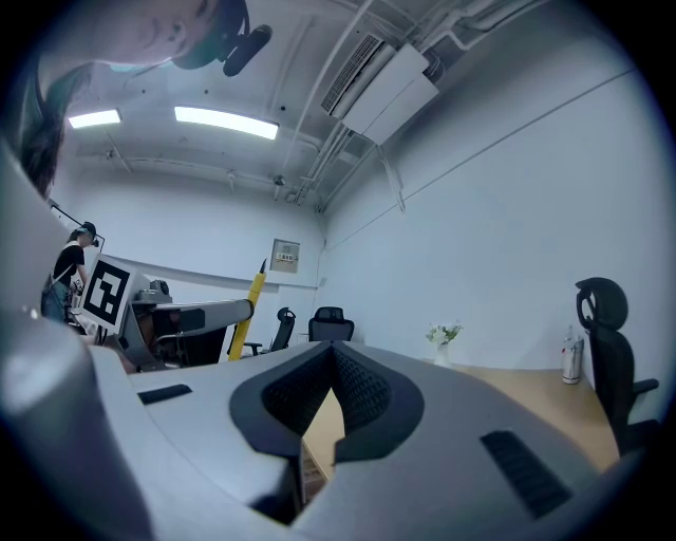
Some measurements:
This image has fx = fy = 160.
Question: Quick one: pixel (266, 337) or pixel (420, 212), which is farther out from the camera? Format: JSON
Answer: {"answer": "pixel (266, 337)"}

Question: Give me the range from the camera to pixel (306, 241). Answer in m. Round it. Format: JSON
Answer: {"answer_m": 2.9}

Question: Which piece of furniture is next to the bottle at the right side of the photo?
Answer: A black office chair with a headrest is next to the bottle.

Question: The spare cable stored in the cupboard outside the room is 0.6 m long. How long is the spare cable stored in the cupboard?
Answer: The spare cable is 0.6 m long.

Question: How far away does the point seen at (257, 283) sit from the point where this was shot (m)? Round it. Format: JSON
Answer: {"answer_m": 0.2}

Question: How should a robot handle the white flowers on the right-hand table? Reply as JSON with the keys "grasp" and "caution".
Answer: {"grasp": "hold the vase gently around its body and keep it upright", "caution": "avoid squeezing the blooms or tipping the vase"}

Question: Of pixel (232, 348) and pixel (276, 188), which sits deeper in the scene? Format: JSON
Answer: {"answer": "pixel (276, 188)"}

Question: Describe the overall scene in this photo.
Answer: A wide-angle view looks past a grey gripper with dark jaws into a white-walled room with exposed pipes and bright ceiling lights. There are black office chairs, a wooden-topped table with flowers and a bottle, and a robotic arm near a black-and-white square marker. One person is partly visible close to the camera at the upper left, and another stands farther back on the left.

